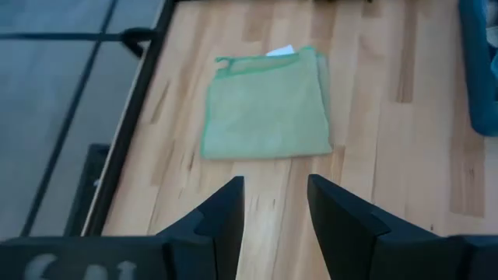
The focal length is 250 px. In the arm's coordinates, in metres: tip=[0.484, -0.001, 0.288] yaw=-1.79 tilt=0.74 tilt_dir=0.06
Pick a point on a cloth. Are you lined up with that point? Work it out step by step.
Cloth: at (268, 98)
Going straight down, the gripper lands at: (307, 222)
Error right in the picture ~ -0.051 m
Error up in the picture ~ 0.209 m
Picture right, in the arm's axes = (cos(yaw), sin(yaw)) = (cos(-1.79), sin(-1.79)) = (-0.217, -0.976)
Picture up, in the arm's axes = (-sin(yaw), cos(yaw)) = (0.976, -0.217)
Move = error right * picture right + error up * picture up = -0.051 * (-0.217, -0.976) + 0.209 * (0.976, -0.217) = (0.215, 0.004) m
Target = tip + move = (0.484, -0.001) + (0.215, 0.004) = (0.699, 0.003) m
Length of the move = sqrt(0.215**2 + 0.004**2) = 0.215 m
Lined up (within 0.02 m)? 0.215 >= 0.02, so no
